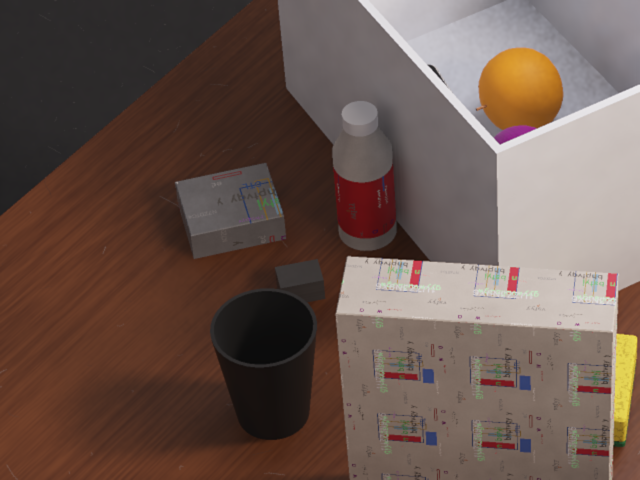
Question: distance from camera to the cup located at (x=267, y=341), in feet? Round it.
Answer: 7

Question: What is the distance between the camera and the bottle located at (x=364, y=180), in feet? Round it.
Answer: 7

Question: Which is nearest the camera out of the block located at (x=302, y=280) and the spot at (x=111, y=71)?
Answer: block located at (x=302, y=280)

Question: If I'm looking through this camera, how far away is the spot at (x=549, y=402), in feet? Round it.
Answer: 6

Question: How far apart, point to point, are the spot at (x=210, y=152) and the spot at (x=111, y=71), in feet? Round it.
Answer: 5

